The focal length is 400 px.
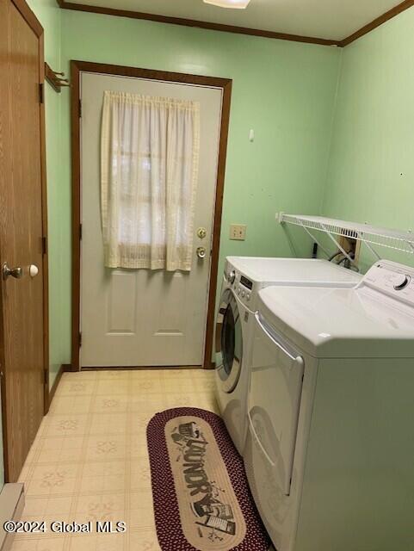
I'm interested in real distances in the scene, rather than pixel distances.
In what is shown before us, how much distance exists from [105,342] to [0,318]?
4.72ft

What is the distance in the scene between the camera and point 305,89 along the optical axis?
2742 millimetres

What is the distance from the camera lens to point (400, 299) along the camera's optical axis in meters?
1.60

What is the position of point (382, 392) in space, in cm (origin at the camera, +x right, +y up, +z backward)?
(57, -38, -128)

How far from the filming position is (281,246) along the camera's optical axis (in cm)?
295

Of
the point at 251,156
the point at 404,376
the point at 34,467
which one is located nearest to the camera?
the point at 404,376

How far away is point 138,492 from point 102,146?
201 cm

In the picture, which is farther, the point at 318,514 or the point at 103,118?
the point at 103,118

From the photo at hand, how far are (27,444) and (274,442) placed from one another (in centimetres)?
124

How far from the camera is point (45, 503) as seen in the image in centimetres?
168

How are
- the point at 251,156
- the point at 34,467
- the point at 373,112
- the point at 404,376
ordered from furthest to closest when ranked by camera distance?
the point at 251,156 → the point at 373,112 → the point at 34,467 → the point at 404,376

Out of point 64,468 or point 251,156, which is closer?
point 64,468

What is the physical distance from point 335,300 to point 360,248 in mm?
918

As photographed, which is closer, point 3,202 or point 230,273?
point 3,202

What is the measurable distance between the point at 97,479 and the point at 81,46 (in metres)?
2.46

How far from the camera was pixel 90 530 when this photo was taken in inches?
62.1

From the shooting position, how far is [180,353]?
2.99m

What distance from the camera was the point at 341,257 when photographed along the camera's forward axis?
264cm

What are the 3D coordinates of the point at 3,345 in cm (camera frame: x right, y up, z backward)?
(-78, -27, -151)

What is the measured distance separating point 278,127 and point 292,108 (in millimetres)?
159

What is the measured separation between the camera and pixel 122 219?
2.67 m

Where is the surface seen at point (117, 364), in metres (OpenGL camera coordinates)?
(-0.66, -0.66, -2.93)

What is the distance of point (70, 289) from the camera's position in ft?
8.95
